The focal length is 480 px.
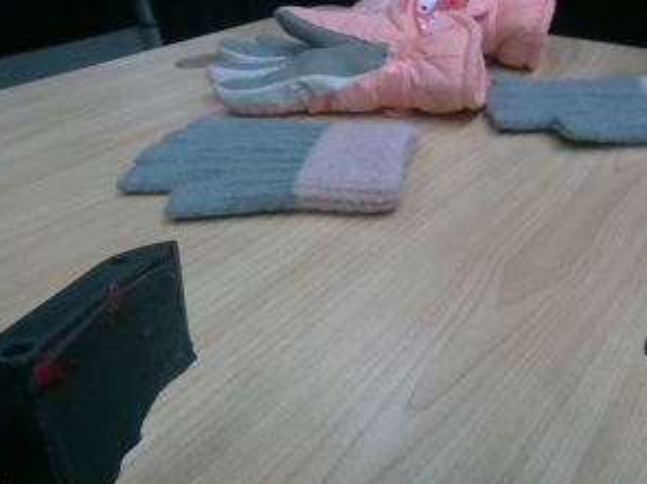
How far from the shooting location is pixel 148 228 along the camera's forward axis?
23.9cm

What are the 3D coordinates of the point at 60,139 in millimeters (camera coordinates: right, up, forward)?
(-178, 70, 341)

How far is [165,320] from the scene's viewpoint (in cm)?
8.4

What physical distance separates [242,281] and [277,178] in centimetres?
6.6

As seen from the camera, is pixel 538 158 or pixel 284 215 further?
pixel 538 158

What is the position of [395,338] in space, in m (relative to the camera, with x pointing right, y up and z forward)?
(0.026, -0.034, 0.166)

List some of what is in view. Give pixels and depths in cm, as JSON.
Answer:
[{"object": "pink gloves", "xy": [391, 49], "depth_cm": 31.4}]

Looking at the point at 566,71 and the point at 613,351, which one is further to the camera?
the point at 566,71

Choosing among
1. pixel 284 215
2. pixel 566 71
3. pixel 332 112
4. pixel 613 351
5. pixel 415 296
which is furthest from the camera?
pixel 566 71

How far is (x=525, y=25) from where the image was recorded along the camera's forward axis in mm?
344

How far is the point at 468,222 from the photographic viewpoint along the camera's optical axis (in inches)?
8.52

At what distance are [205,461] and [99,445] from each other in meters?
0.077

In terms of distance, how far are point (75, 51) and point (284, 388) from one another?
5.450 feet

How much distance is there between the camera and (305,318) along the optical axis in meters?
0.178

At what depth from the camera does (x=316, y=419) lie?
144 millimetres

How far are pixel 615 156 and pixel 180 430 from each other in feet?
0.832

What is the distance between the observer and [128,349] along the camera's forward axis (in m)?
0.074

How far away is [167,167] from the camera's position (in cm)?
27.2
